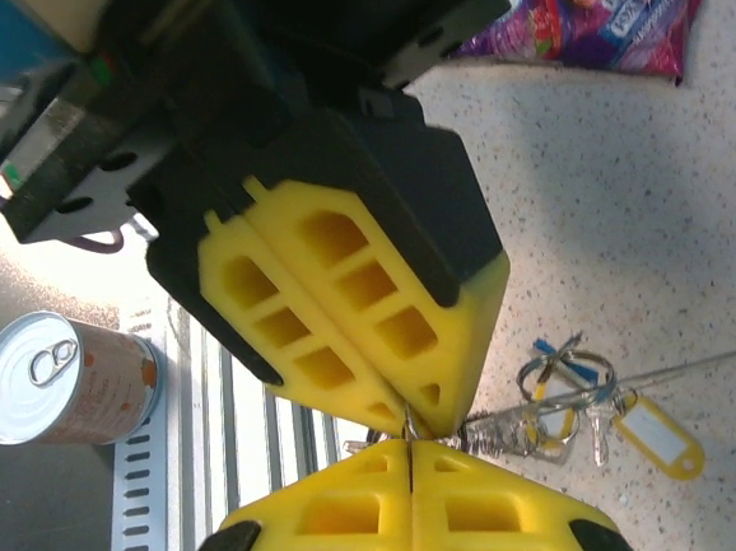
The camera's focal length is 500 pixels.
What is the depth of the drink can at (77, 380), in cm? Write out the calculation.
Actual size ≈ 7.1 cm
Opposite edges: (77, 321), (77, 442)
Size in the image = 442 - 321 = 121 px
Depth = focal length * actual size / size in the image = 500 * 7.1 / 121 = 29.3 cm
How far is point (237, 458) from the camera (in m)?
0.305
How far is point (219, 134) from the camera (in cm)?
8.0
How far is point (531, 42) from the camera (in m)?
0.323
